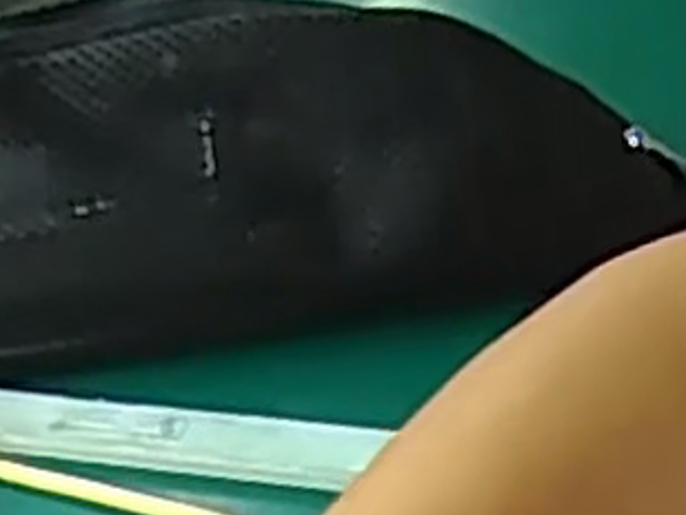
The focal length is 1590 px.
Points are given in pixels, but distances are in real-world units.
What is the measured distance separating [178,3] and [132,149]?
0.150ft

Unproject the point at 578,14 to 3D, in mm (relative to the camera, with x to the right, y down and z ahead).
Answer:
(109, -112, 747)

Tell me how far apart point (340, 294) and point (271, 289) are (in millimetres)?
21

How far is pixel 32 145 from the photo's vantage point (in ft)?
1.567

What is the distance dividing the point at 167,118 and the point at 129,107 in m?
0.012

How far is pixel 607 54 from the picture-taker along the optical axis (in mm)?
760

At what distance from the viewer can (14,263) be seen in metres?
0.465

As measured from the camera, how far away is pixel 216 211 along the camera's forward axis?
47.8 centimetres

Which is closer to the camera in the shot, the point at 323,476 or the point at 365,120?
the point at 323,476

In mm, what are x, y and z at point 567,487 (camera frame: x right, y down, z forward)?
(43, 44, 301)

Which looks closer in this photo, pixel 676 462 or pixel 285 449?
pixel 676 462

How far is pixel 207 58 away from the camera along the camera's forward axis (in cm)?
47.7

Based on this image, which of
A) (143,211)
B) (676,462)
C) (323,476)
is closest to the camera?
(676,462)

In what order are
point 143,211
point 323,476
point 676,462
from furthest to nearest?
point 143,211 → point 323,476 → point 676,462

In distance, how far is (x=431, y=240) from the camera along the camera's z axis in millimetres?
479

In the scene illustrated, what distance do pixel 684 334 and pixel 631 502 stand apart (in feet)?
0.129

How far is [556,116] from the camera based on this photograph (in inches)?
19.39

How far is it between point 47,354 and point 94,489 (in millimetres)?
55

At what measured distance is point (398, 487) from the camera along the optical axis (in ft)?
0.944

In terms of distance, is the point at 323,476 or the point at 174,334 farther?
the point at 174,334

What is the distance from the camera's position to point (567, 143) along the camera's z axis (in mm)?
491

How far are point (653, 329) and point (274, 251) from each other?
0.172m

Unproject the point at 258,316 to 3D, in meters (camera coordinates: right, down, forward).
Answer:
(-0.025, 0.018, 0.479)
